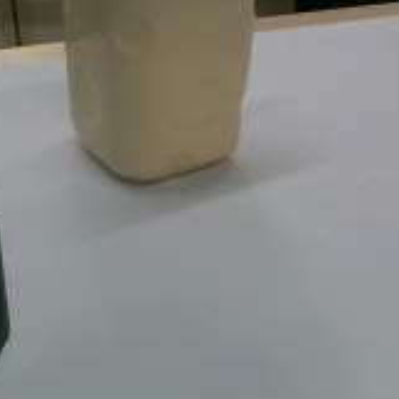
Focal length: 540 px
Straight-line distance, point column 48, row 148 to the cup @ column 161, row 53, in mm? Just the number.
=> 108
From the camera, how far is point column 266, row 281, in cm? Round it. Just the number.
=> 24
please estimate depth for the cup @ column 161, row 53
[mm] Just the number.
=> 247
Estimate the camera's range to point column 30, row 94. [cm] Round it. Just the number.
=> 38
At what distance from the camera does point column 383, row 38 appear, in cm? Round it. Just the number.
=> 54
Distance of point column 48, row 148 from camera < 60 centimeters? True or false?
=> true
